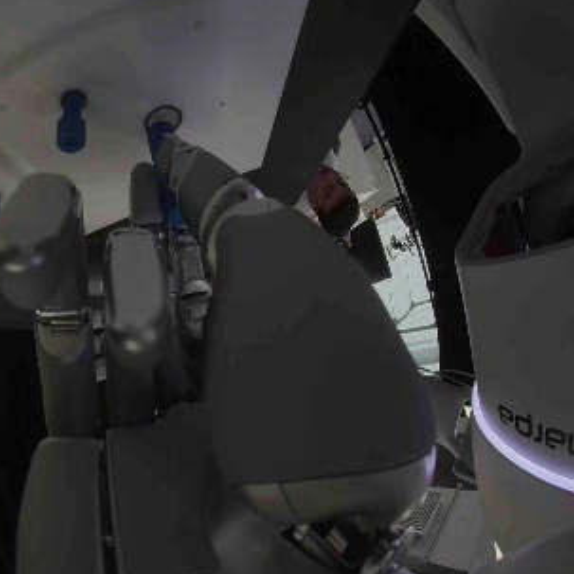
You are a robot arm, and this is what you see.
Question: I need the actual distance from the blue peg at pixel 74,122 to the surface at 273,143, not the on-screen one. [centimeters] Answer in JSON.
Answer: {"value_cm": 17}

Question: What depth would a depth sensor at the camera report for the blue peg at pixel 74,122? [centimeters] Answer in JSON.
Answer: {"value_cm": 7}

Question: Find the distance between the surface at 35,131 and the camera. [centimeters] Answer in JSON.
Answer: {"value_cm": 7}

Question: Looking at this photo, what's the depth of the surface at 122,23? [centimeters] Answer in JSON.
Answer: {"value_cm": 6}

